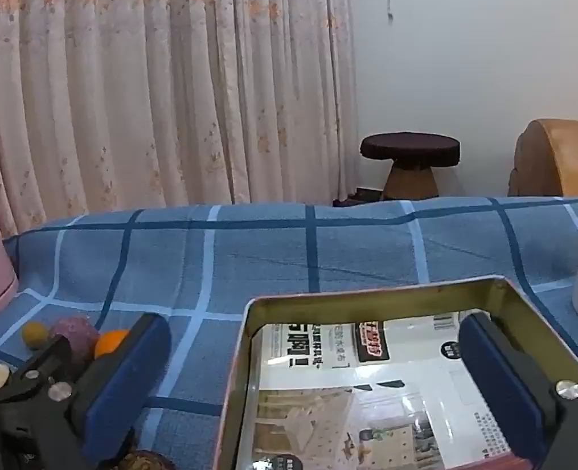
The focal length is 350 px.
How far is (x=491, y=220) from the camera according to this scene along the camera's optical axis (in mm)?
322

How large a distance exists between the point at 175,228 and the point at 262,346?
0.18 metres

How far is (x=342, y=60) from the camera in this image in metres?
2.19

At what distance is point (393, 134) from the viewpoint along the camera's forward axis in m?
2.22

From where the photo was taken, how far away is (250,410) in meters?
0.20

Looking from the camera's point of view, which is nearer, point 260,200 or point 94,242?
point 94,242

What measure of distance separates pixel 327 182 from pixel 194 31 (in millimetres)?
1410

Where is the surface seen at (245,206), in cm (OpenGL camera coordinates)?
(-4.8, 3.1, -38.2)

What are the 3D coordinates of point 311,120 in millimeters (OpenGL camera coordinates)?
(136, 704, -2070)

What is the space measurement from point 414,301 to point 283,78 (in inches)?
69.54

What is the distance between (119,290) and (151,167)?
3.245 feet

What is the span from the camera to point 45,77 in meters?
0.79

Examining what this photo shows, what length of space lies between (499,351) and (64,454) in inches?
4.23

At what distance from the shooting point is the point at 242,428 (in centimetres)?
19.1

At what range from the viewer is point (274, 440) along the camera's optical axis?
0.18 metres

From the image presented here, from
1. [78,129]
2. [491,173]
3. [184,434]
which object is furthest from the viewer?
[491,173]

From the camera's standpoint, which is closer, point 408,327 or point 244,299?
point 408,327

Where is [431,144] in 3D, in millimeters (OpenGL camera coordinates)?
(844, 536, -1906)

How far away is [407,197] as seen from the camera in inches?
79.55

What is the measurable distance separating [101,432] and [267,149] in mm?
1745

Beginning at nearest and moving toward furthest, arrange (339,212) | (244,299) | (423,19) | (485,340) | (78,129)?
(485,340), (244,299), (339,212), (78,129), (423,19)

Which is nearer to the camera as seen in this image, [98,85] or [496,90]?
[98,85]

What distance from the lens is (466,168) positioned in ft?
7.39
